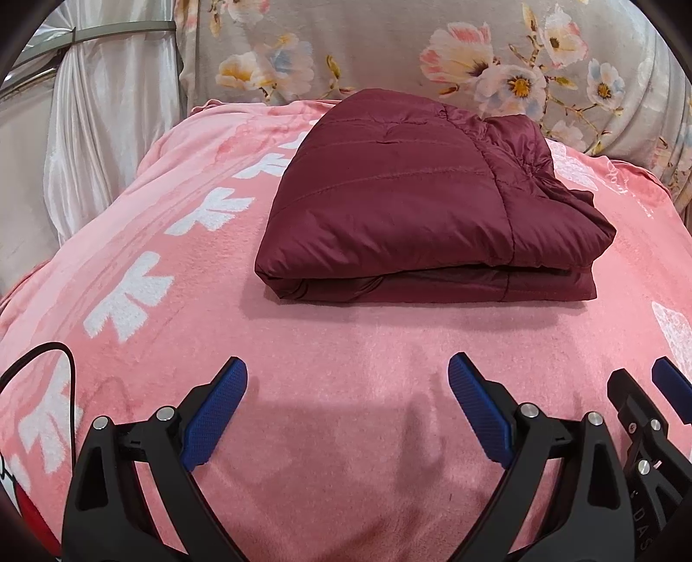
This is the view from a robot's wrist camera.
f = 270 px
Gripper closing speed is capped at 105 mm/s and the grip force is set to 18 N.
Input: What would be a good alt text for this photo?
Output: A gripper reaches toward a folded maroon padded item on a pink patterned blanket.
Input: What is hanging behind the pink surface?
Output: A fabric with a floral print hangs behind the pink surface.
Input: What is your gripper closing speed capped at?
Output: Your gripper closing speed is capped at 105 mm/s.
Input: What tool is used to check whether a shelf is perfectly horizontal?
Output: A spirit level
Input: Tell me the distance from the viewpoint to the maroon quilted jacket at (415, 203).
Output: around 13.5cm
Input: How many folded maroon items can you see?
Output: Just one
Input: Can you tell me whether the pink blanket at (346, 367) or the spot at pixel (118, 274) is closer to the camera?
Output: the pink blanket at (346, 367)
